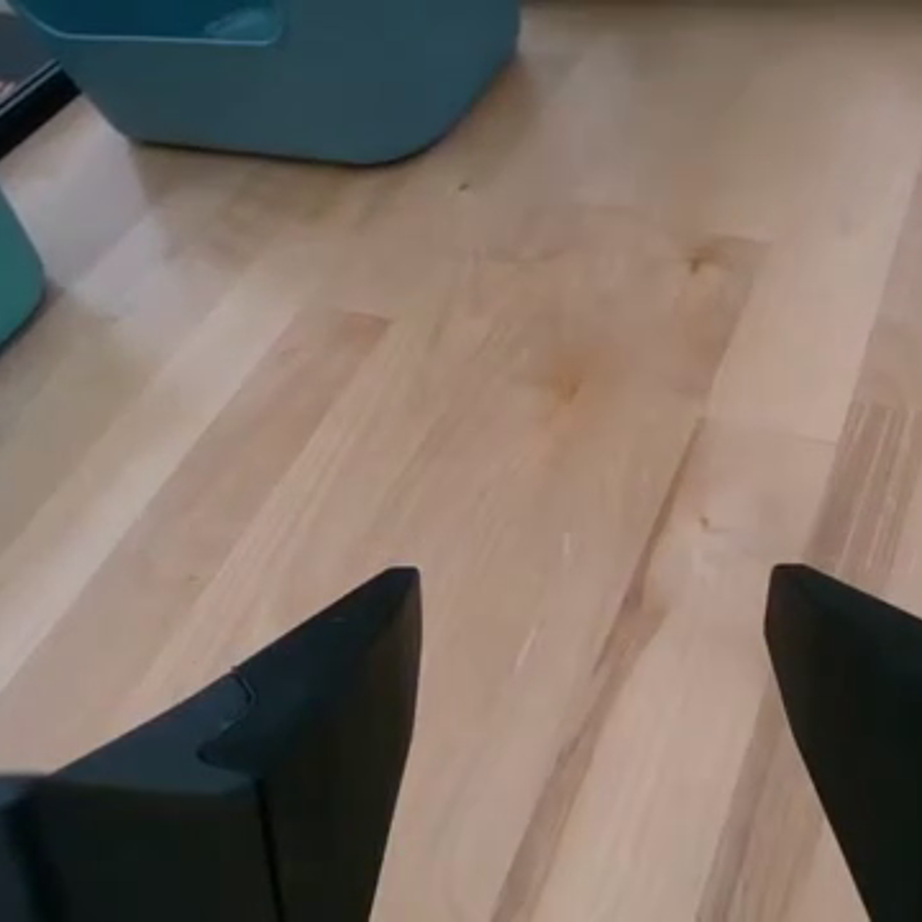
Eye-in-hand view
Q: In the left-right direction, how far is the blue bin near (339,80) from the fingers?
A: 9.4cm to the left
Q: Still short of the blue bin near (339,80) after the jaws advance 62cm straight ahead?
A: no
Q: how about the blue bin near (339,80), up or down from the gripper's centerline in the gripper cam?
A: up
